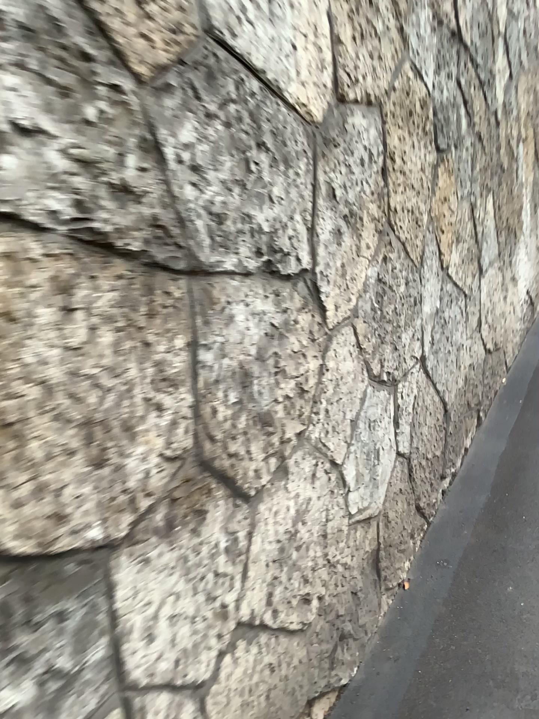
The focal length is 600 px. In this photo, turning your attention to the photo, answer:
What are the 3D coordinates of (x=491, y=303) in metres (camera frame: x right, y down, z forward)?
(1.11, -0.24, 2.97)

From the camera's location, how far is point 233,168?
1092 mm

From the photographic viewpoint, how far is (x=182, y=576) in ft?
3.30

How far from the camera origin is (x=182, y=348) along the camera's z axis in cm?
99

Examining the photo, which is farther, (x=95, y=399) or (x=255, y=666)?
(x=255, y=666)

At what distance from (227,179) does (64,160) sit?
37 cm

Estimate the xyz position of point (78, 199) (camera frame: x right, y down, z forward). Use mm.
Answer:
(-251, -201, 789)

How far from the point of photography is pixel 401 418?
195 cm

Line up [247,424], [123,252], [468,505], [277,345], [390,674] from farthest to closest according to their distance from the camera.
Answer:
1. [468,505]
2. [390,674]
3. [277,345]
4. [247,424]
5. [123,252]

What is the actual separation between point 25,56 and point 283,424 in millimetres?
830

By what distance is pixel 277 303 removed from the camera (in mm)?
1257

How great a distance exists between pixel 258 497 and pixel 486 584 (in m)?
1.13

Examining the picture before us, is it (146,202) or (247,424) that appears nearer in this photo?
(146,202)

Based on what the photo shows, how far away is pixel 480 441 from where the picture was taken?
285 cm

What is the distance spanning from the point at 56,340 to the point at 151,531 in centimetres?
35

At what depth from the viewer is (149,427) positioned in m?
0.92

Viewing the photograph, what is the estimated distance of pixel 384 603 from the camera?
73.7 inches

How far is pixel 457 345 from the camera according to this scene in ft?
8.22

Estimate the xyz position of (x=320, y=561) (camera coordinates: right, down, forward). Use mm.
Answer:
(127, 515, 1464)

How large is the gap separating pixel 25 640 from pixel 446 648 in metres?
1.35

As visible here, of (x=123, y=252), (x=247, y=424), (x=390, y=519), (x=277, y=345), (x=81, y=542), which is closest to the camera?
(x=81, y=542)

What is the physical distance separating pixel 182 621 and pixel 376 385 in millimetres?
942

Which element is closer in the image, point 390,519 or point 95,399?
point 95,399
